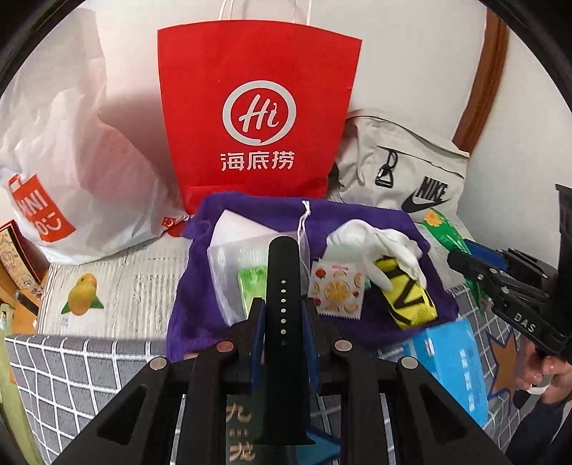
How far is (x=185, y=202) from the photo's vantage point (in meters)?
0.303

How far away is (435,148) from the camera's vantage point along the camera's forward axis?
12.03 inches

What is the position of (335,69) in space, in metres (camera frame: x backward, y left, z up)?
(-0.185, -0.061, 0.206)

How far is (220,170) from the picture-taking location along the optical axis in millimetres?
268

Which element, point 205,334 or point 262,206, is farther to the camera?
point 262,206

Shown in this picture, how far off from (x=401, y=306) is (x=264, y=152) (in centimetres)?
25.8

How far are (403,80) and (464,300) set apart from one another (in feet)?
1.461

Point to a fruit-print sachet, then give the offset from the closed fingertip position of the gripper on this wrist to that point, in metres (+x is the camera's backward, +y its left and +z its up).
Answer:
(336, 289), offset (-0.110, -0.061, -0.012)

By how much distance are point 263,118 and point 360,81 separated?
0.250 meters

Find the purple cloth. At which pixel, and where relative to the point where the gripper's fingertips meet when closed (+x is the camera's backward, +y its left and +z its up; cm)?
(193, 286), offset (-7.6, 8.9, -0.3)

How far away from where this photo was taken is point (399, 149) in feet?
0.961

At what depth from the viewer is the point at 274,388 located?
0.292 ft

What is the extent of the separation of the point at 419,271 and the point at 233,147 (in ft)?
0.923

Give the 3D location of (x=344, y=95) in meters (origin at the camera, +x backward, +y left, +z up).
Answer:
(-0.213, -0.076, 0.188)

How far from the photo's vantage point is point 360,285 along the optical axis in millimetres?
239

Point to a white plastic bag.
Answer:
[64, 172]

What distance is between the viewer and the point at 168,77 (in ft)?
0.512

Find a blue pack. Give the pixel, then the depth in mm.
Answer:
(454,361), 158 mm

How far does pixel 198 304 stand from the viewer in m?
0.202

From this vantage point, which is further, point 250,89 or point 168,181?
point 168,181

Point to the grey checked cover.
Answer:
(71, 375)

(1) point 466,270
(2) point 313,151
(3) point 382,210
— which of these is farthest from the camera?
(3) point 382,210

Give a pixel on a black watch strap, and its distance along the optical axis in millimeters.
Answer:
(282,286), 128 millimeters
